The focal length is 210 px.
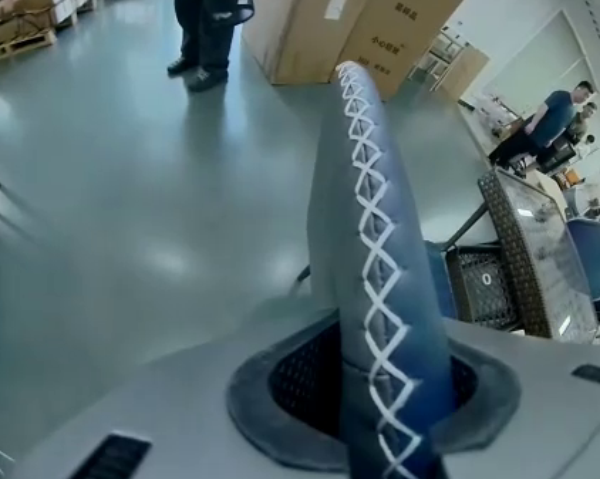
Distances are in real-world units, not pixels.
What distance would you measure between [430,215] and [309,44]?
53.89 inches

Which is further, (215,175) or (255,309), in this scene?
(215,175)

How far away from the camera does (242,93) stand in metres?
1.162

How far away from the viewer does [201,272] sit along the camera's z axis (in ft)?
2.742

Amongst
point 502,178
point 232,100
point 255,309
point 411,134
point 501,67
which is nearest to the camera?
point 502,178

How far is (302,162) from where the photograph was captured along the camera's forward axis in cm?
109.5

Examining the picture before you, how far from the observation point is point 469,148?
1.869 meters

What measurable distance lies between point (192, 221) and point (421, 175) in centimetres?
146.9

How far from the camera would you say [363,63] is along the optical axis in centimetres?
121.6

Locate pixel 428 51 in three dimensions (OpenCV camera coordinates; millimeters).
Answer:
(1289, -2078, 1534)

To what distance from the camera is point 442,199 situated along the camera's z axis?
1.346 m

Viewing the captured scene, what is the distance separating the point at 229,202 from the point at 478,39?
387.8 centimetres

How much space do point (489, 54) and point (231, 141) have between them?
156.55 inches

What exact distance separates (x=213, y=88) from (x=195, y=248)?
953 millimetres

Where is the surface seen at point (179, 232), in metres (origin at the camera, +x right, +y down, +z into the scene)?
(-0.482, -0.019, 0.861)

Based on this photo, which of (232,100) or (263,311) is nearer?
(263,311)

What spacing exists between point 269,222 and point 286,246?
0.418 ft

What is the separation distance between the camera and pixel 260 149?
105.8cm

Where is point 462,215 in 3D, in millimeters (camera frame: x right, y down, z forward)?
(1257, -164, 1357)

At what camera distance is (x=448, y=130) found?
1.832m

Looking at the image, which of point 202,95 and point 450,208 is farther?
point 450,208

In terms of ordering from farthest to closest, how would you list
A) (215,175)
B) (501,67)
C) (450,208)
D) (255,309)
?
(501,67) > (450,208) > (215,175) > (255,309)

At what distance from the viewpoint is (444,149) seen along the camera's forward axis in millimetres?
1624
